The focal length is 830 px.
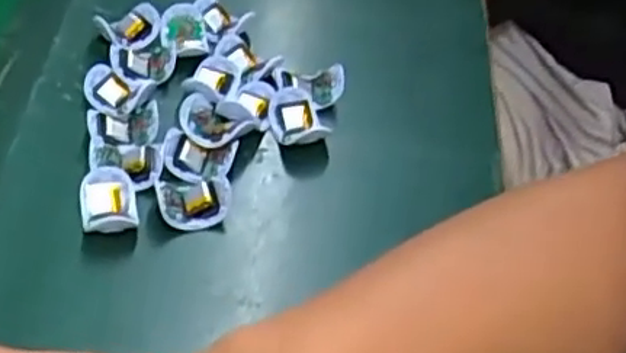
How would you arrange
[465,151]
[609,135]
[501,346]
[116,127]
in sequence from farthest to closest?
1. [609,135]
2. [465,151]
3. [116,127]
4. [501,346]

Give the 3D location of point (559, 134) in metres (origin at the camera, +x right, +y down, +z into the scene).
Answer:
(0.236, -0.040, 0.849)

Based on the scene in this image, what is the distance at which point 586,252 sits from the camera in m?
0.393

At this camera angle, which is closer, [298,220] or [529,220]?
[529,220]

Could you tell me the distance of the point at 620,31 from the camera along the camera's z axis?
86.5cm

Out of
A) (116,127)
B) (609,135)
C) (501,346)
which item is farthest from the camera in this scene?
(609,135)

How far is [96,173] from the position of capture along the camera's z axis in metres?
0.456

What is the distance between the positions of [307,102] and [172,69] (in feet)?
0.295

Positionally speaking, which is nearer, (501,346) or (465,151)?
(501,346)

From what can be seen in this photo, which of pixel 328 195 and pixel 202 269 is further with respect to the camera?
pixel 328 195

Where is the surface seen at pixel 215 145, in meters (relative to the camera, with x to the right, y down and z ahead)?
(-0.058, -0.018, 0.486)

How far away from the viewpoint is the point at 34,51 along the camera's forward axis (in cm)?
51.7

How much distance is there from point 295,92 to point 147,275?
6.22 inches

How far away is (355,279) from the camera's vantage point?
369mm

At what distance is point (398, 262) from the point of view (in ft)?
1.241

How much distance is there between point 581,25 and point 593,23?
1.1cm

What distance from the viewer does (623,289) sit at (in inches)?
15.81

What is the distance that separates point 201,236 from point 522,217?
0.169 metres

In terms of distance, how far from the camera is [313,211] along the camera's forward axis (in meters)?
0.492

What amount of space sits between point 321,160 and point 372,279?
0.513 feet

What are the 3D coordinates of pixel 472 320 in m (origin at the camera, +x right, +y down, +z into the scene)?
(0.066, 0.061, 0.361)

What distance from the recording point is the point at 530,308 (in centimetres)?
37.8

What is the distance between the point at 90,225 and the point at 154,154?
0.209 ft
